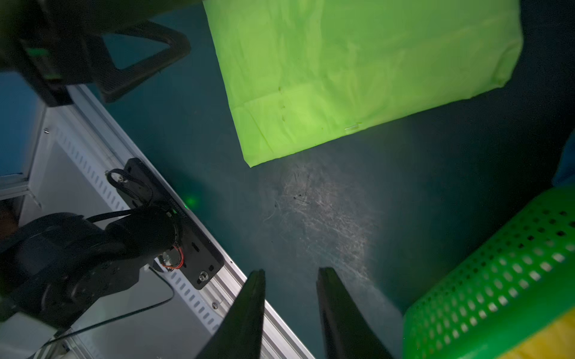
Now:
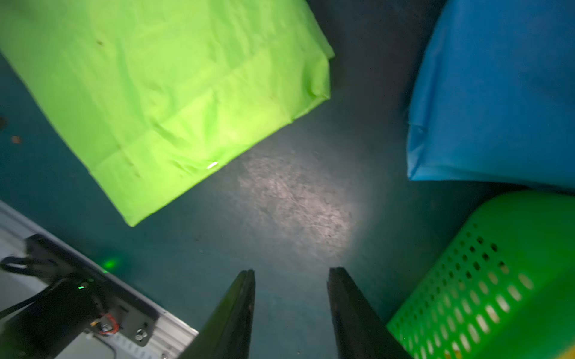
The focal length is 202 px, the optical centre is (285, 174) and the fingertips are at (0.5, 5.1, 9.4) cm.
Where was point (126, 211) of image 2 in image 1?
[253, 150]
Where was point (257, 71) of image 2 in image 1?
[455, 44]
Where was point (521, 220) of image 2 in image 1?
out of view
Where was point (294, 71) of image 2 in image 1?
[496, 50]
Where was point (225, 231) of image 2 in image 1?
[329, 195]
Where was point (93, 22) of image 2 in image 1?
out of view
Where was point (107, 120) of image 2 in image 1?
[280, 62]
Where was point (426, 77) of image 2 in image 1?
out of view
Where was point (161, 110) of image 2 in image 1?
[337, 63]
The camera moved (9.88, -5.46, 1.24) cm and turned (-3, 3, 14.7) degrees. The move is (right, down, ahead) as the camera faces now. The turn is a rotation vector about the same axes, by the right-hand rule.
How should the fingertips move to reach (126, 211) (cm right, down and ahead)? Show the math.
Same point in image 1: (253, 150)
Lens distortion: small
Corrected for the turn = (253, 150) rotated by (3, -3, -14.7) degrees = (235, 149)
Parallax in x = 235 - 126 = 109 px
Pixels from centre = 235 - 285 = -50 px
Depth = (focal length * move right - pixels from centre * move ahead) / parallax = (202 * 9.88 - (-50) * 1.24) / 109 = (1995.76 - (-62)) / 109 = 2057.76 / 109 = 18.9 cm
Right of the camera ~ -15.0 cm
Down from the camera ~ 3.2 cm
Offset = (right, down, depth) - fingertips = (-15.0, 3.2, 18.9) - (0.5, 5.1, 9.4) = (-15.5, -1.9, 9.5) cm
Would the fingertips close on that exact spot? no
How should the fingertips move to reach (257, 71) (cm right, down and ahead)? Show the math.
Same point in image 1: (455, 44)
Lens distortion: small
Corrected for the turn = (455, 44) rotated by (3, -3, -14.7) degrees = (405, -4)
Parallax in x = 405 - 257 = 148 px
Pixels from centre = 405 - 285 = 120 px
Depth = (focal length * move right - pixels from centre * move ahead) / parallax = (202 * 9.88 - 120 * 1.24) / 148 = (1995.76 - 148.8) / 148 = 1846.96 / 148 = 12.5 cm
Right of the camera ~ -1.8 cm
Down from the camera ~ -6.0 cm
Offset = (right, down, depth) - fingertips = (-1.8, -6.0, 12.5) - (0.5, 5.1, 9.4) = (-2.3, -11.1, 3.1) cm
Would the fingertips close on that exact spot? no
